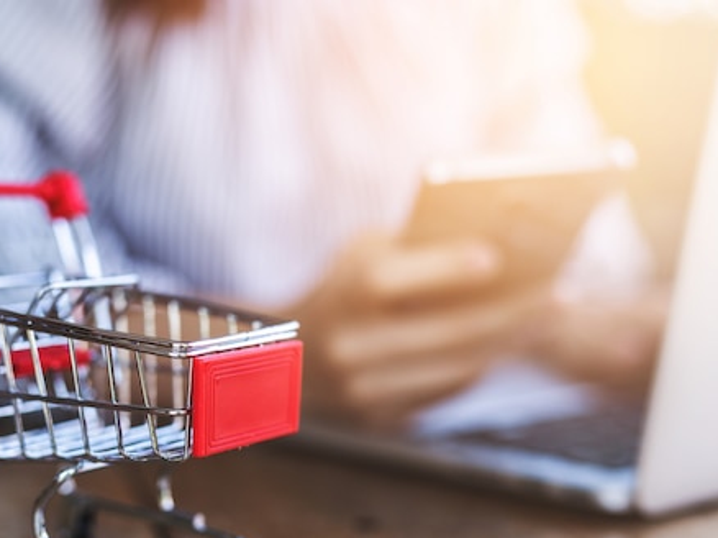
Estimate the real-world distance between the laptop keyboard at pixel 576,437 and the smartphone at pixel 518,204.
Options: 9 centimetres | 18 centimetres
9 centimetres
Depth estimate for the laptop keyboard, please.
Options: 27 centimetres | 56 centimetres
56 centimetres
